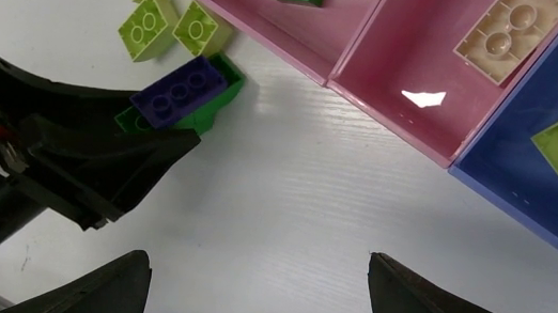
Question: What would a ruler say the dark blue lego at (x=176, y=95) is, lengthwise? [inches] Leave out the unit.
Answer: 2.5

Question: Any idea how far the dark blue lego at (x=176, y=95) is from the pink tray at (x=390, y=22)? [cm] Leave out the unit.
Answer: 15.7

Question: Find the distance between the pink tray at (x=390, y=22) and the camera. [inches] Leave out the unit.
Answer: 8.7

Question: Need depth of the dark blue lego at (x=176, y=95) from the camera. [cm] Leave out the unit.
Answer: 30.4

